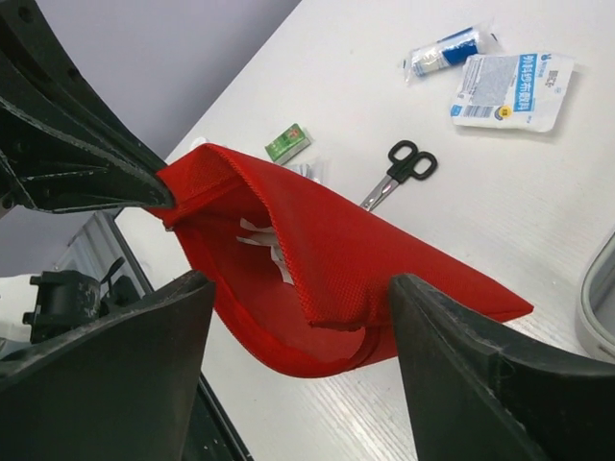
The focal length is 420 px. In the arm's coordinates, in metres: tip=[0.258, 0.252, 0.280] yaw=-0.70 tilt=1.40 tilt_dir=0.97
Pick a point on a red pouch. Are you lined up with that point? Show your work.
Red pouch: at (329, 234)
Going straight down, the gripper lands at: (460, 381)
Error right in the picture ≈ 0.012 m, ignoring height (the point only appears left of the landing spot because of the viewpoint)
Error up in the picture ≈ 0.015 m
Picture right, in the arm's axes = (cos(yaw), sin(yaw)) = (cos(-0.70), sin(-0.70)) = (0.765, -0.644)
Picture up, in the arm's axes = (-sin(yaw), cos(yaw)) = (0.644, 0.765)
Move = error right × picture right + error up × picture up = 0.012 × (0.765, -0.644) + 0.015 × (0.644, 0.765) = (0.019, 0.004) m
Target = tip + move = (0.258, 0.252) + (0.019, 0.004) = (0.277, 0.256) m
Length of the move = √(0.019² + 0.004²) = 0.019 m
Lined up (within 0.02 m)? 0.019 < 0.02, so yes
